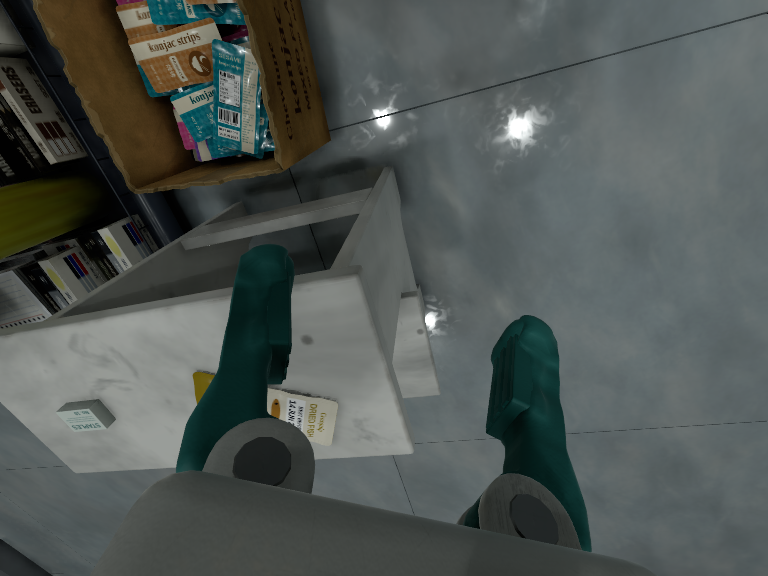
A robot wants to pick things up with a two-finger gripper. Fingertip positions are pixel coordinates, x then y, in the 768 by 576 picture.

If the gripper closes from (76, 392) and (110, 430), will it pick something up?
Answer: Yes

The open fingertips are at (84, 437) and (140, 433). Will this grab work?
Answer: No

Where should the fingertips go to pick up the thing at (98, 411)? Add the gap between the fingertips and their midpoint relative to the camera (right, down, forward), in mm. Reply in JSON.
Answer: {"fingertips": [[72, 393], [105, 430]], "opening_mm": 50, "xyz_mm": [-283, 120, 340]}

